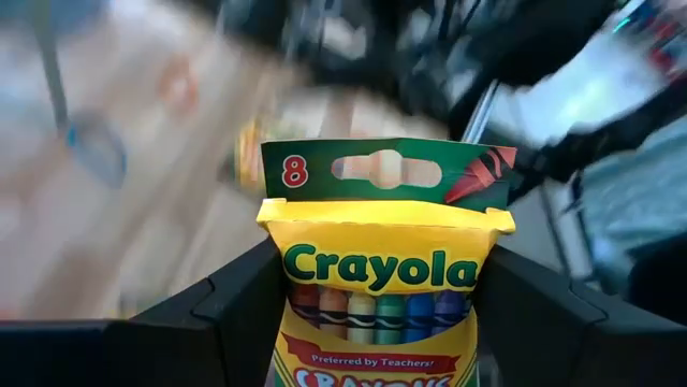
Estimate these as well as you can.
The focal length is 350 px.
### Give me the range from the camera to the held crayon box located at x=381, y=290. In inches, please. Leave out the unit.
3.5

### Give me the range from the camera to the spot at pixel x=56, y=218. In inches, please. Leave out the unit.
11.6

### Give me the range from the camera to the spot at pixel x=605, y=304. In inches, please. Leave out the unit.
2.5

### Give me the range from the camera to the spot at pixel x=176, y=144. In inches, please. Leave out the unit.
15.3

